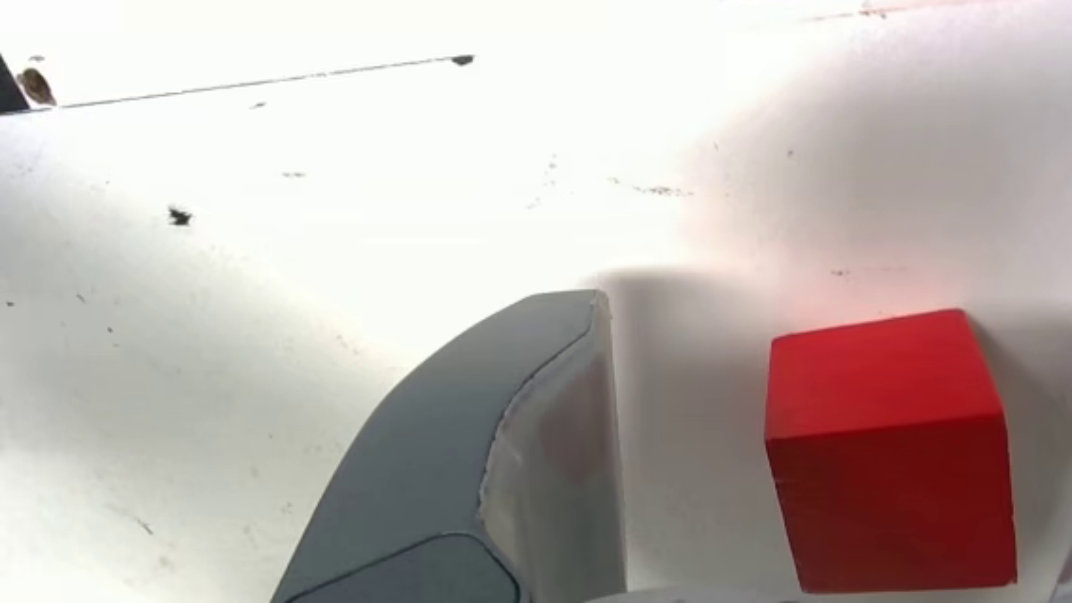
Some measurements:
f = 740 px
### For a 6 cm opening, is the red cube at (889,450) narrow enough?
yes

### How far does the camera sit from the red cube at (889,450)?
12.7 cm

